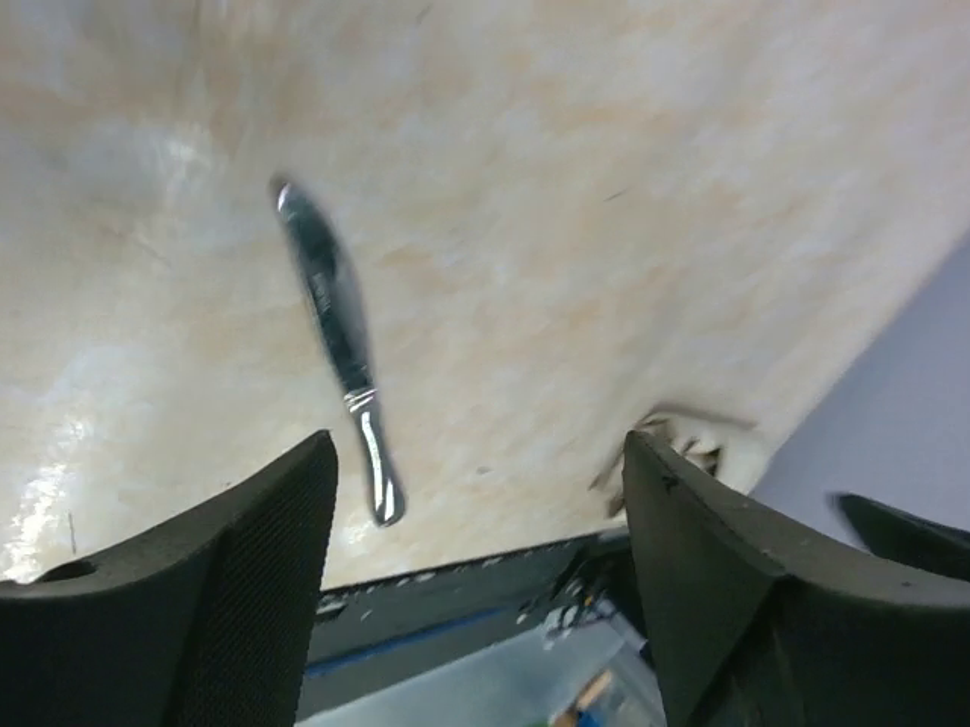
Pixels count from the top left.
Give the horizontal offset in the image from the fingertips to the knife. In inches, please.
1.9 inches to the left, approximately.
Along the approach direction, how far is the knife past the fingertips? In inches, please.
Looks like 2.7 inches.
